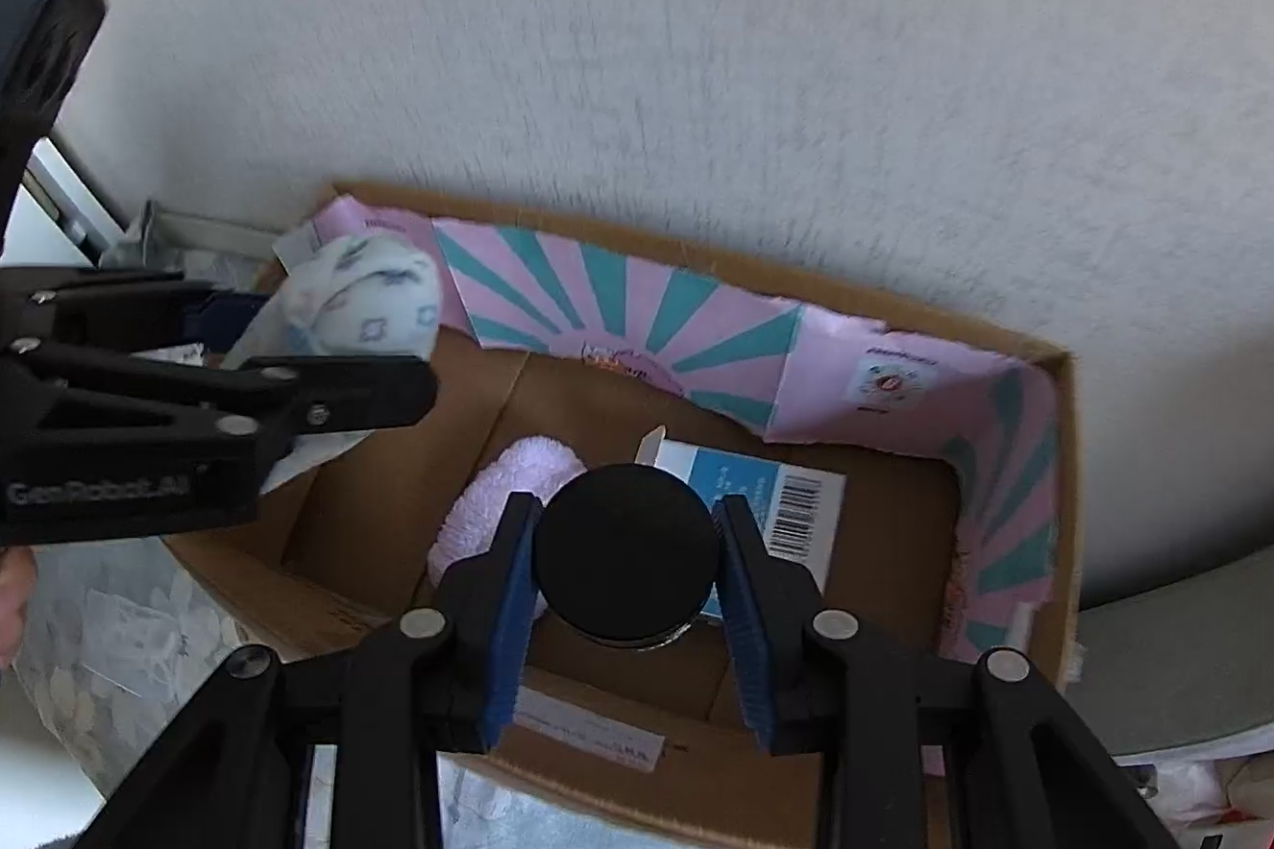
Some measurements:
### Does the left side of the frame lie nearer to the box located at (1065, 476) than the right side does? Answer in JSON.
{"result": "no"}

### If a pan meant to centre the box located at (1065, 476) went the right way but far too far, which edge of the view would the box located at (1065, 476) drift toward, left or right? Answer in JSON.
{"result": "left"}

